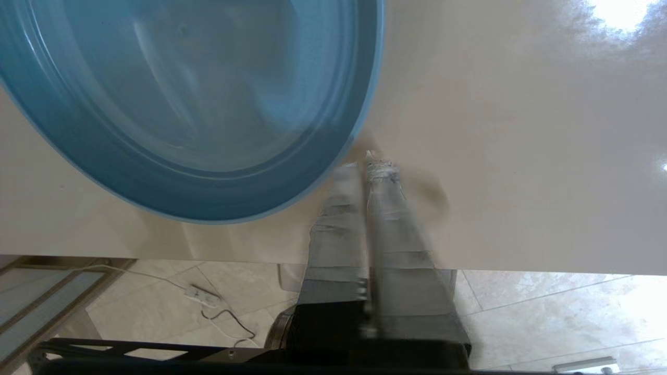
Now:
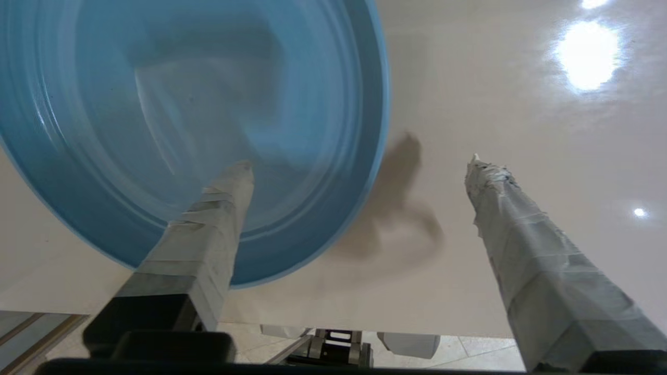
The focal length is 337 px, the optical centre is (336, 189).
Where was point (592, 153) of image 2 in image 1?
[610, 65]
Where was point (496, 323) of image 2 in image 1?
[501, 254]
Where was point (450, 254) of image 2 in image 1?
[454, 183]
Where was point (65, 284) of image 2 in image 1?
[83, 227]
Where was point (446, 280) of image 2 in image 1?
[450, 210]
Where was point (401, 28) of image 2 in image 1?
out of view
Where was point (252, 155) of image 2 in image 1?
[250, 88]
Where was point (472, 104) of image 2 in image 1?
[477, 16]
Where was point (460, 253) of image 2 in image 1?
[465, 181]
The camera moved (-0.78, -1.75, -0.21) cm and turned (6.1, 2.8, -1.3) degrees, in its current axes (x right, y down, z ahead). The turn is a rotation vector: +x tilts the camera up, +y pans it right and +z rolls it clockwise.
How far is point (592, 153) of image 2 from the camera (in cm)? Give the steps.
In image 1: (610, 65)
Lens distortion: small
Corrected for the turn = (610, 65) rotated by (-6.1, -2.8, 1.3) degrees = (578, 114)
Disparity in y = 114 - 153 = -39 px
Pixels from centre = 114 - 189 = -75 px
Depth = (focal length * move down - pixels from centre * move ahead) / disparity = (337 * (-1.75) - (-75) * (-0.21)) / (-39) = (-589.75 - 15.75) / (-39) = -605.5 / (-39) = 15.5 cm
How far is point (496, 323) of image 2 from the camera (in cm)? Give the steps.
In image 1: (501, 254)
Lens distortion: small
Corrected for the turn = (501, 254) rotated by (-6.1, -2.8, 1.3) degrees = (483, 294)
Disparity in y = 294 - 323 = -29 px
Pixels from centre = 294 - 189 = 105 px
Depth = (focal length * move down - pixels from centre * move ahead) / disparity = (337 * (-1.75) - 105 * (-0.21)) / (-29) = (-589.75 - (-22.05)) / (-29) = -567.7 / (-29) = 19.6 cm
